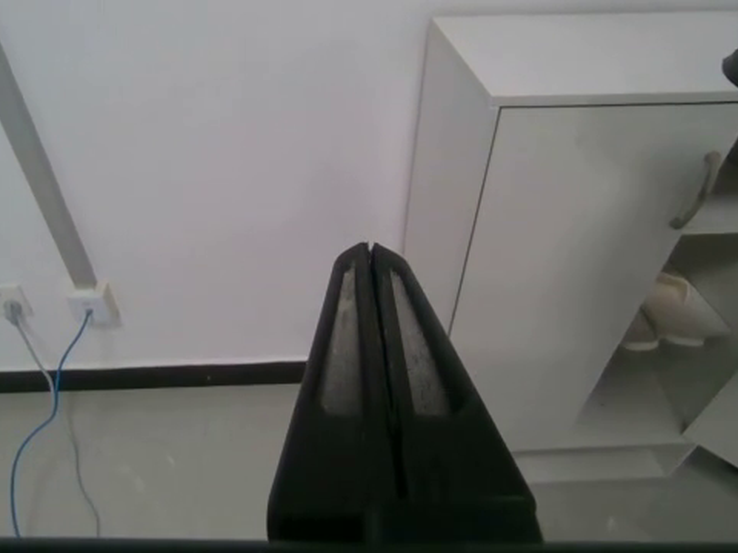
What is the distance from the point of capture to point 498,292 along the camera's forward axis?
521 millimetres

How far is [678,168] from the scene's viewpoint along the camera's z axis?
0.453m

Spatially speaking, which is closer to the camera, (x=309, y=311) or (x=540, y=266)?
(x=540, y=266)

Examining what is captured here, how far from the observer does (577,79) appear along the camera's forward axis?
0.408 metres

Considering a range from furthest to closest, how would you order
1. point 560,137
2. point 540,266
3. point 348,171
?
point 348,171, point 540,266, point 560,137

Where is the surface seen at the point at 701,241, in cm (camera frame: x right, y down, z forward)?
(48.6, -5.0, 77.6)

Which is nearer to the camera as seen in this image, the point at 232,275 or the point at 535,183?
the point at 535,183

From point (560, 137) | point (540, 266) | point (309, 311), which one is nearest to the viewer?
point (560, 137)

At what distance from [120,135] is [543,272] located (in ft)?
1.718

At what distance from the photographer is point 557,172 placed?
43.1cm

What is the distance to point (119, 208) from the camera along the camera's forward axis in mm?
681

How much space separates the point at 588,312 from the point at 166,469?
0.710 metres

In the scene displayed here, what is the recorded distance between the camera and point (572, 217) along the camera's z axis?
1.538 ft

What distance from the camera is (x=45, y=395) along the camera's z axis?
3.002 ft

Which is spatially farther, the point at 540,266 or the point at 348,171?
the point at 348,171

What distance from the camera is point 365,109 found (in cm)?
63.0

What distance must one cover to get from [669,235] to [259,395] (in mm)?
716

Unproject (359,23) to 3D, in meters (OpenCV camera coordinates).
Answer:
(-0.012, -0.284, 0.568)

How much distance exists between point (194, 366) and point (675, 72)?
820 mm

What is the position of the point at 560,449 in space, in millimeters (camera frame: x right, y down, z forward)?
(326, 297, 885)

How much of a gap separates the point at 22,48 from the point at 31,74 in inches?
1.13

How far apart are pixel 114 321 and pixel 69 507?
314mm

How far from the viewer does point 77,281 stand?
2.429 feet
